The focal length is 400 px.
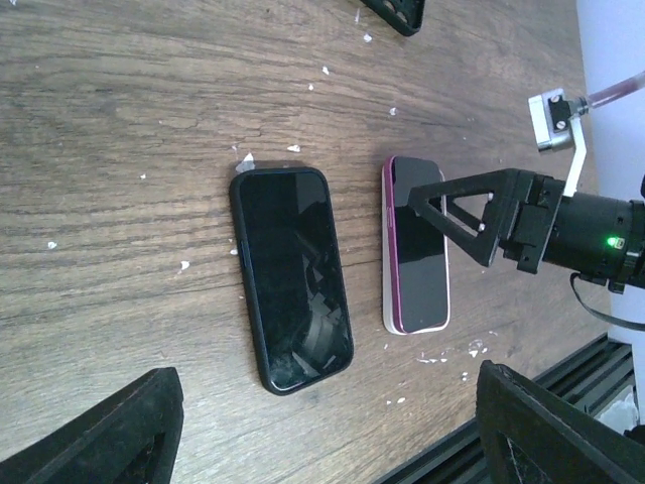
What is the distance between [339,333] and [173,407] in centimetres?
20.8

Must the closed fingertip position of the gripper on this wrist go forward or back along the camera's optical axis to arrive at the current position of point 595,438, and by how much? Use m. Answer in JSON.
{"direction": "back", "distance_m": 0.037}

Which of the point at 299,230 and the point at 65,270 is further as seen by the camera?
the point at 299,230

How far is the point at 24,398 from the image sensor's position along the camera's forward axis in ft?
0.63

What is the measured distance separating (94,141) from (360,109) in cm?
20.5

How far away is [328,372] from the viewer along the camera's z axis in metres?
0.28

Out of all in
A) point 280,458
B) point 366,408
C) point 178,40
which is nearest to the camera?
point 178,40

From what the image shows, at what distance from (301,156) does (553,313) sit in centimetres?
41.8

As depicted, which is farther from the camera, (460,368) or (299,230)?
(460,368)

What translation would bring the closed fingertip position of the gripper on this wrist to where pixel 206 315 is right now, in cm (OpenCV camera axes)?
(-7.6, 0.9, 15.1)

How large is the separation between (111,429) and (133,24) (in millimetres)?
244

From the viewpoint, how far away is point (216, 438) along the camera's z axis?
244 millimetres

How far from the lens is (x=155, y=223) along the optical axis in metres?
0.23

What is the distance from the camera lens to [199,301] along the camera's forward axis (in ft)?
0.80

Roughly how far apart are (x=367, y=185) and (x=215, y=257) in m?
0.15

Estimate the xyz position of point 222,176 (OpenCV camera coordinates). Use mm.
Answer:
(-68, -45, 258)

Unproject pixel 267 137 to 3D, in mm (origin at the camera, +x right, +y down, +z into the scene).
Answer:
(-42, -76, 280)

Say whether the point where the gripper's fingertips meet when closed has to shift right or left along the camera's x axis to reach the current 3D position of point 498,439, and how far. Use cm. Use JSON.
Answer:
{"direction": "right", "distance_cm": 3.6}

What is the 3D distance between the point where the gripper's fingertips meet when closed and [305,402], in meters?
0.21

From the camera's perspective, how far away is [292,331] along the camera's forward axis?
270 mm

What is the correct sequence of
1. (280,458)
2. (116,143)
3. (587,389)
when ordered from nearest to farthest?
(116,143) < (280,458) < (587,389)

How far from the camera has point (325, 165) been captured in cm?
30.8

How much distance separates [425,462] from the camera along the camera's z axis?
0.35 m

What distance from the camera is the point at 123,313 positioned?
0.22 m

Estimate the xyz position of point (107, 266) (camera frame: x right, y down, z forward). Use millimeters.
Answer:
(-120, 12, 215)

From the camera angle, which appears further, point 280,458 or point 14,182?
point 280,458

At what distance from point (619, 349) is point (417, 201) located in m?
0.58
